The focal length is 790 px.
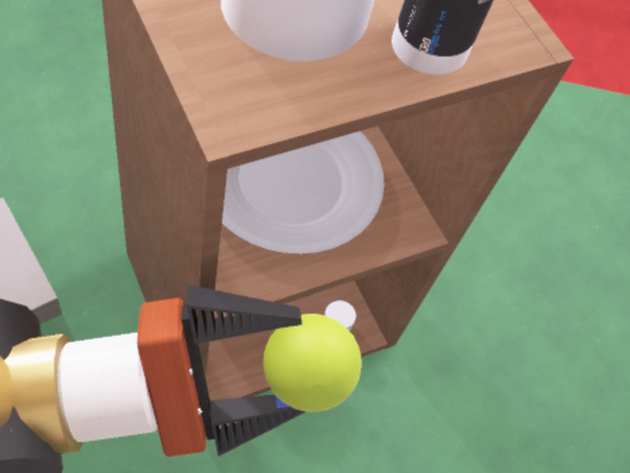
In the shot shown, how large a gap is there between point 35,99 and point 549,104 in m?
0.68

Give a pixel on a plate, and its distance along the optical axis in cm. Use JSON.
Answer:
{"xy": [306, 196], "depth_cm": 68.2}

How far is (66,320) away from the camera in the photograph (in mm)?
830

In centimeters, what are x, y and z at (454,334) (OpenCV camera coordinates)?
(15.5, 11.1, 89.8)

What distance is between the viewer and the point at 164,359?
1.639 ft

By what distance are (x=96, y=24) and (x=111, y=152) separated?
21.9cm

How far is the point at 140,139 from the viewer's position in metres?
0.59

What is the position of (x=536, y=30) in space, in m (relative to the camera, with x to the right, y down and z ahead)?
(0.137, -0.129, 0.516)

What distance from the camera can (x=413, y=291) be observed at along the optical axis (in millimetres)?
771

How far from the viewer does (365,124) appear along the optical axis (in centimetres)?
46.5

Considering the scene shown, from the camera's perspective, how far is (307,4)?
0.44m

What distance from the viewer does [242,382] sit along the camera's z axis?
0.81 meters

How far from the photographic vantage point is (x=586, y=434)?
2.826 feet
